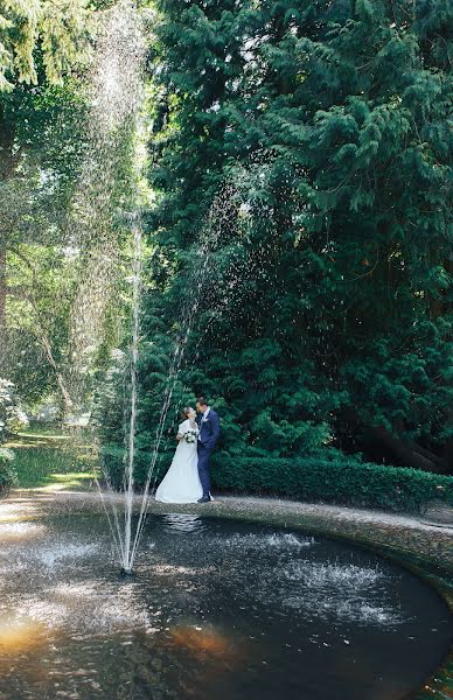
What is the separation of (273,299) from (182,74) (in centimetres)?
529

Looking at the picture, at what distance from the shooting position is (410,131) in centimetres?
1121

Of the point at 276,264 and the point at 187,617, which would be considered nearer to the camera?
the point at 187,617

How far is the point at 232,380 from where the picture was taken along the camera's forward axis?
1434 centimetres

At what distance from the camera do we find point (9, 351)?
20594 mm

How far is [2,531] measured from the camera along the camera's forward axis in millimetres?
8633

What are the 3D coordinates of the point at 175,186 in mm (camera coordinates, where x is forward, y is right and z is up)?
(15727, -1206, 3894)

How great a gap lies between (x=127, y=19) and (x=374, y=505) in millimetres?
14434

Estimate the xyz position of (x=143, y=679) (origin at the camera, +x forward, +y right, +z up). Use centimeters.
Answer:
(410, -52, -204)

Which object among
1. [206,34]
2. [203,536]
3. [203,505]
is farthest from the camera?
[206,34]

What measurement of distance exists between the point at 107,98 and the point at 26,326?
24.4 ft

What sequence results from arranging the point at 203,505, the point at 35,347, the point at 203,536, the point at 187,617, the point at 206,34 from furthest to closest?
the point at 35,347, the point at 206,34, the point at 203,505, the point at 203,536, the point at 187,617

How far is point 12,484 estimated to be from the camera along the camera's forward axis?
12742 millimetres

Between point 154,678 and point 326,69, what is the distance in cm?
1056

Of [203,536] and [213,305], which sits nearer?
[203,536]

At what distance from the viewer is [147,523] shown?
368 inches

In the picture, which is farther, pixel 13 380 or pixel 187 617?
pixel 13 380

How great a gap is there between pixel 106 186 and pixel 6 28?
7.92 metres

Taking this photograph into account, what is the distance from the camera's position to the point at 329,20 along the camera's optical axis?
41.0 feet

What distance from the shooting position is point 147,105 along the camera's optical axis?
62.9 ft

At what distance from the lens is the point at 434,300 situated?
49.5 feet

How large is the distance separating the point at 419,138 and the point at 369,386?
5389 mm

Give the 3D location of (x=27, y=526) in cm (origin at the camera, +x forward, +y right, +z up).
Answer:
(896, -269, -239)
